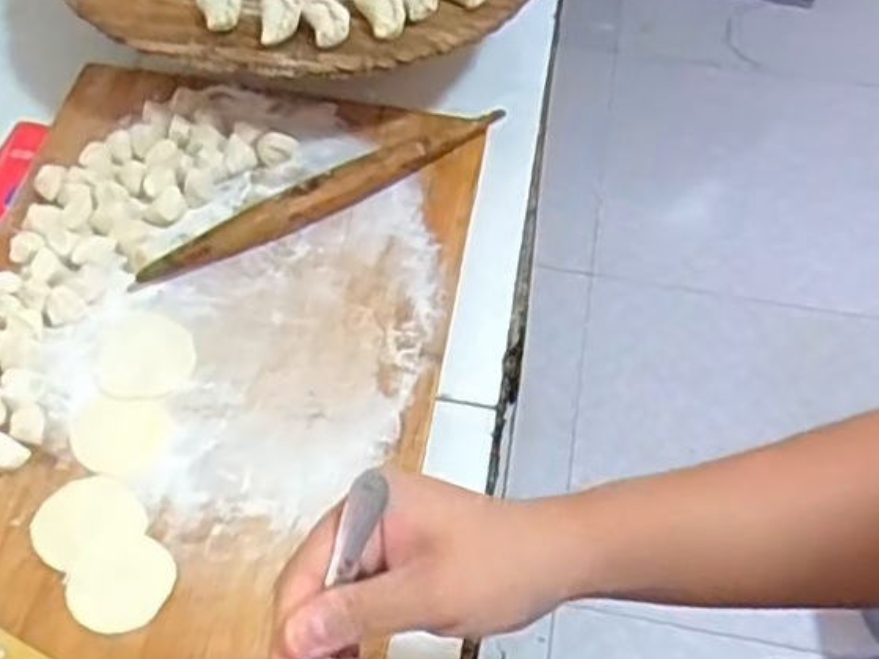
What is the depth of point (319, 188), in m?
0.77
